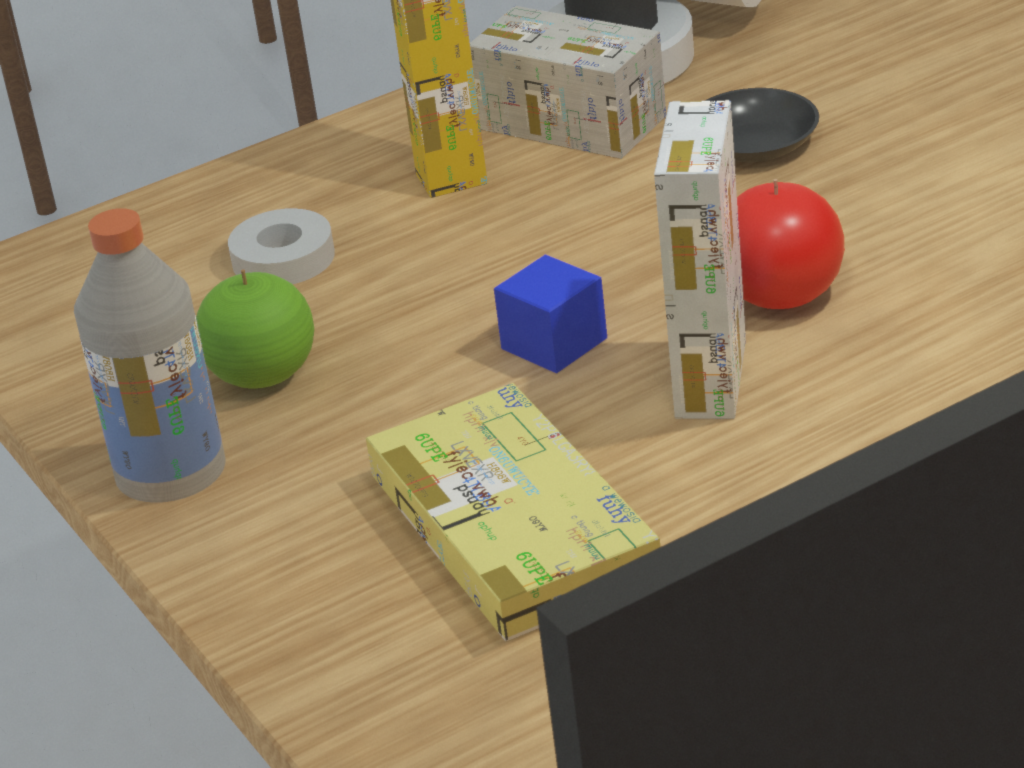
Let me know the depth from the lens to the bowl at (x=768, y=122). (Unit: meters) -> That's 1.82m.
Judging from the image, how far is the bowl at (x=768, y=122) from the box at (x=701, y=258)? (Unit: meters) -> Estimated: 0.38m.
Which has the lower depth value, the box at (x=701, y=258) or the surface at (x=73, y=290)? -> the box at (x=701, y=258)
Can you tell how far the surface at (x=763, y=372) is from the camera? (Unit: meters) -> I'd estimate 1.57m.
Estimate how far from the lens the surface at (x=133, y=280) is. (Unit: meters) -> It's 1.46m away.
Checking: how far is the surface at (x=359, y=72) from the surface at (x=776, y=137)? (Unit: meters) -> About 1.99m.
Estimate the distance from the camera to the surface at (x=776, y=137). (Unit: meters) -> Its depth is about 1.80m.
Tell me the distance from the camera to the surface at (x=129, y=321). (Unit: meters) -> About 1.46m from the camera.
